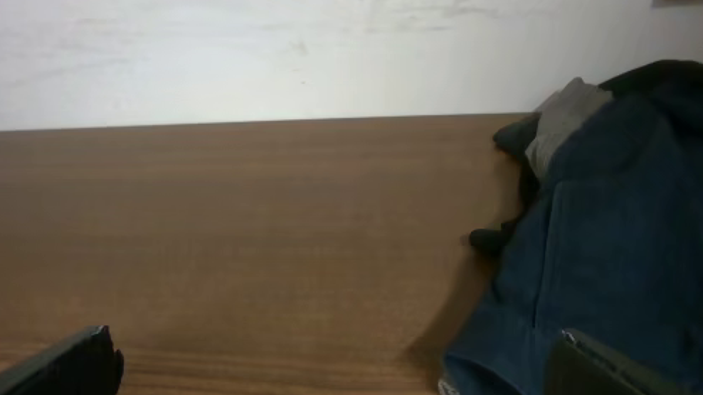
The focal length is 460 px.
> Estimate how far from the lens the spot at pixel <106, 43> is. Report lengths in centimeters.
around 57.5 cm
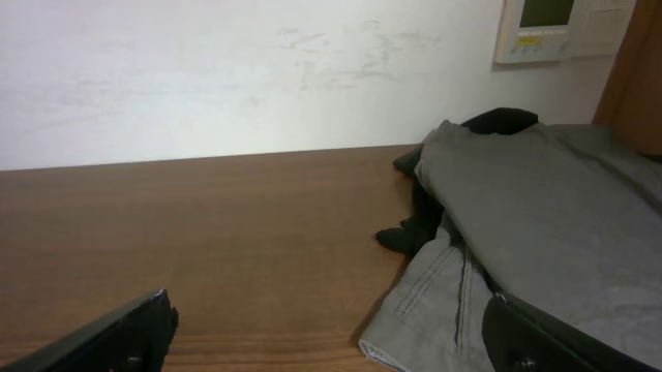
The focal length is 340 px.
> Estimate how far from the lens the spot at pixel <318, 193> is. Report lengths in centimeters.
around 49.2 cm
